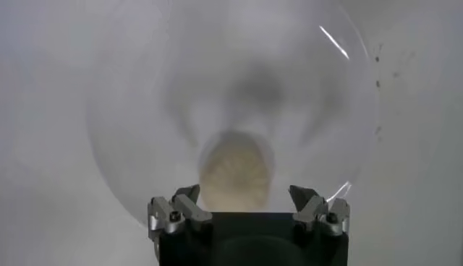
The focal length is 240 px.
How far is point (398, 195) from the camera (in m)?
0.301
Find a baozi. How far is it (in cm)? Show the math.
Location: (235, 173)
Endpoints: (200, 172), (269, 172)
Apparent size = 269 - 200 = 69 px
Actual size: about 8.0 cm
Distance = focal length * actual size / apparent size = 240 * 8.0 / 69 = 27.8 cm
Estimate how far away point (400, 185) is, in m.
0.300
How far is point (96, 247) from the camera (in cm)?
27.7
